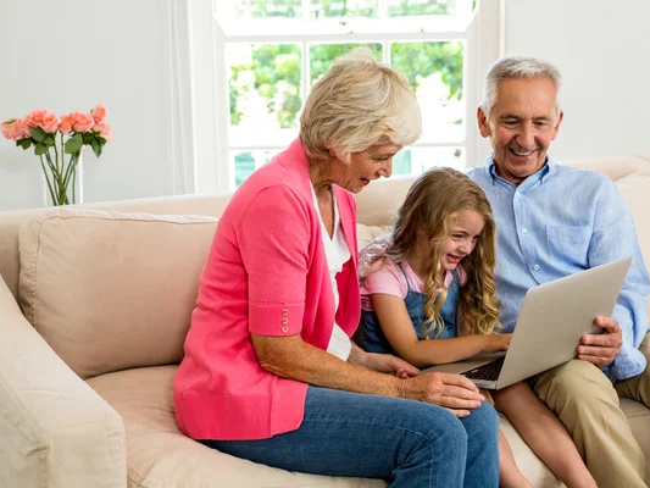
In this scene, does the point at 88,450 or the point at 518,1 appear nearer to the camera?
the point at 88,450

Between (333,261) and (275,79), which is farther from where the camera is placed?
(275,79)

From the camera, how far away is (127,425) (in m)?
1.81

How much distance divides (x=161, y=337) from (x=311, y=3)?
1.83m

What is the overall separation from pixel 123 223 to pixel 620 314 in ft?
3.82

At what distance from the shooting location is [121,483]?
4.88 ft

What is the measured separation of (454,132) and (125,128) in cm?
130

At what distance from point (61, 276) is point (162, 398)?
34 centimetres

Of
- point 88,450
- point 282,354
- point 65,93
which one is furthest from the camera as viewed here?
point 65,93

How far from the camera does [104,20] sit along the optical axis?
3.14 metres

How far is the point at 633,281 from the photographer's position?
2.22m

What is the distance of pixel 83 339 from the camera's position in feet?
6.62

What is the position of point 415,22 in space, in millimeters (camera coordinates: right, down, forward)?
(350, -858, 3584)

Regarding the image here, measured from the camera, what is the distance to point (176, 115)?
3.26 meters

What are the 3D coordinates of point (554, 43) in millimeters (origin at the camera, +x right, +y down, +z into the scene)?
(888, -777, 3583)

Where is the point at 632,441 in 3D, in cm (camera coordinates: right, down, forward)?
(64, 41, 192)

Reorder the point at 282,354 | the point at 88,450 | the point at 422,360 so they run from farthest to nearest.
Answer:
the point at 422,360
the point at 282,354
the point at 88,450

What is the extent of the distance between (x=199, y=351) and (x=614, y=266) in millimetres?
842

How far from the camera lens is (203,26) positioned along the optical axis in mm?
3392

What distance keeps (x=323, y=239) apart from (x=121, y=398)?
55 centimetres

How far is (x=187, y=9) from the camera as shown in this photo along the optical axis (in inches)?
126

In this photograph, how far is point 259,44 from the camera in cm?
350

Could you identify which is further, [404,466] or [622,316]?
[622,316]
